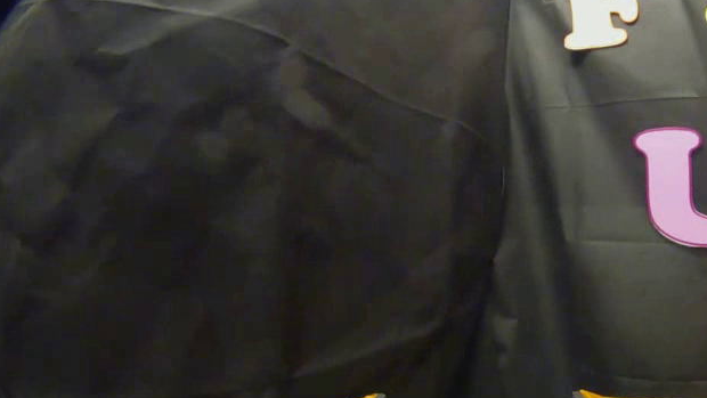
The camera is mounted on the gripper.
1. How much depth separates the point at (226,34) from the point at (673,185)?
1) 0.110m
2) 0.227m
2
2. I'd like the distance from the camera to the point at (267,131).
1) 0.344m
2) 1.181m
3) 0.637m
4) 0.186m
1
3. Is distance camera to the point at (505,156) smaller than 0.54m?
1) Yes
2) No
2
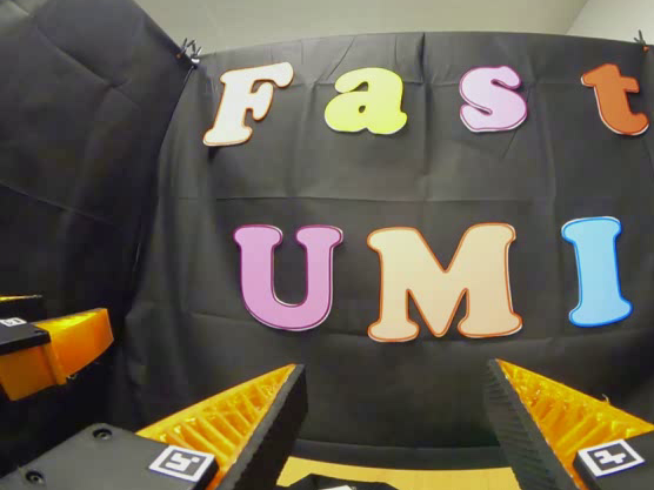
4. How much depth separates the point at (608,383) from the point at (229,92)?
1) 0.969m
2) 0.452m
2
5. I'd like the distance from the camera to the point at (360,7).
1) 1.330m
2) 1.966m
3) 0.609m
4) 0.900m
2
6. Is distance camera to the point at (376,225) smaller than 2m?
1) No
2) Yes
2
